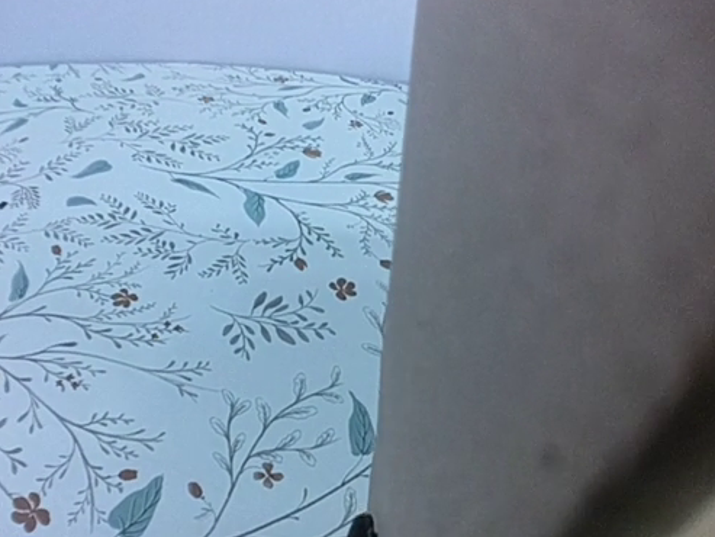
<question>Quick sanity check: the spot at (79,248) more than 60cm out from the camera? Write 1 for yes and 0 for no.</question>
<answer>0</answer>
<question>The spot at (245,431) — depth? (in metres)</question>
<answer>0.217</answer>
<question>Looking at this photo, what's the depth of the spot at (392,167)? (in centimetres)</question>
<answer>40.4</answer>
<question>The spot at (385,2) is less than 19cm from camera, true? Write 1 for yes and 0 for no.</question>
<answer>0</answer>
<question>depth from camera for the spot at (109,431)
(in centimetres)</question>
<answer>20.0</answer>
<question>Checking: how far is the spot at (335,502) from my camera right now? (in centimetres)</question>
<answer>20.0</answer>
